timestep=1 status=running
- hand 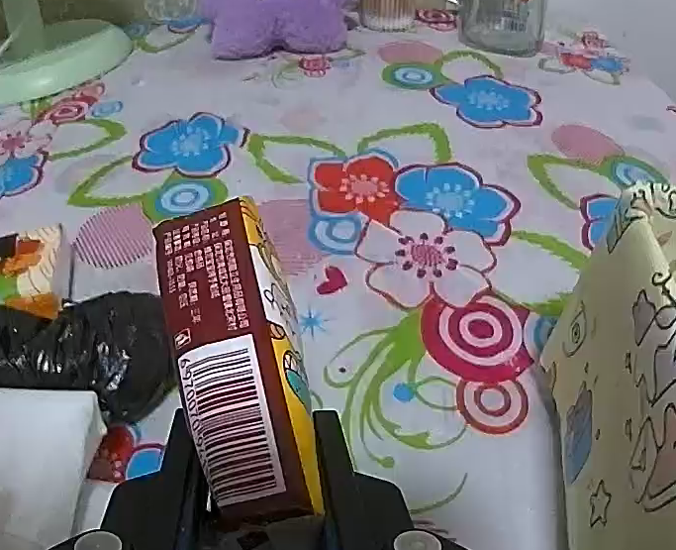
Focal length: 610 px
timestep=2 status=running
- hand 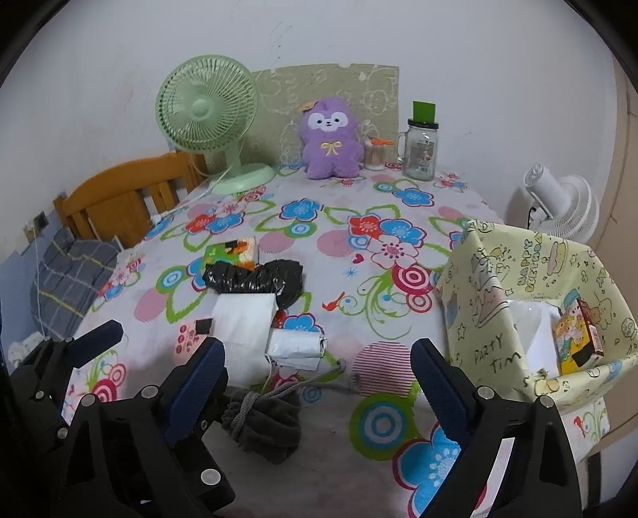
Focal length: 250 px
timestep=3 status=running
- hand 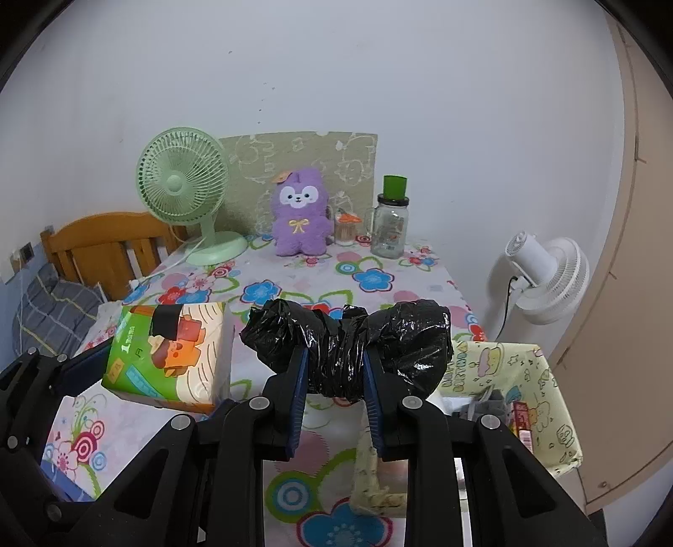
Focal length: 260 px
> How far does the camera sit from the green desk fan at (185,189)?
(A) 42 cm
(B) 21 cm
A
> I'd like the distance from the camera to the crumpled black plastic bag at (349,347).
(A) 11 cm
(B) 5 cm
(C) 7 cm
A
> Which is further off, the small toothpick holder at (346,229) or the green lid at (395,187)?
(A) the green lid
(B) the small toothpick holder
B
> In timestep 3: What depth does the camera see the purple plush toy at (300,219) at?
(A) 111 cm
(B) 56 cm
B
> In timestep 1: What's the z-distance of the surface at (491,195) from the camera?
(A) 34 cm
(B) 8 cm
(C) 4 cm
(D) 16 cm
A
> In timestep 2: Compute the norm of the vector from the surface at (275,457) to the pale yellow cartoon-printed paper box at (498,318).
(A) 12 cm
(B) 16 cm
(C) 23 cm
B
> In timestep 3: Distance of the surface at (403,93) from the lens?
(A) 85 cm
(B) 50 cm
B
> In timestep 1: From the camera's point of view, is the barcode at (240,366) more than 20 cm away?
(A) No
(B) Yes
A
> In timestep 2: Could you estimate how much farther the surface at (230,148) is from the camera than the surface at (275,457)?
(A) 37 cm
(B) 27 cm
A
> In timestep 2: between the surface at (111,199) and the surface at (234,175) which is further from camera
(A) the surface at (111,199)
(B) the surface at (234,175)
A
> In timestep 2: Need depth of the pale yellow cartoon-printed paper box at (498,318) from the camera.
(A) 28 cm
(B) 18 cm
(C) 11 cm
C
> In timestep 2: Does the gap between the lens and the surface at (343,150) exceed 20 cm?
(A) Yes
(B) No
A
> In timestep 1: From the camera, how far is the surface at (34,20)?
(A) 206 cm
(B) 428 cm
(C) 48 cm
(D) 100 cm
C
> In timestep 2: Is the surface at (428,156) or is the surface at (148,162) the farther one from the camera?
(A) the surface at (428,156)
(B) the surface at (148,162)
B
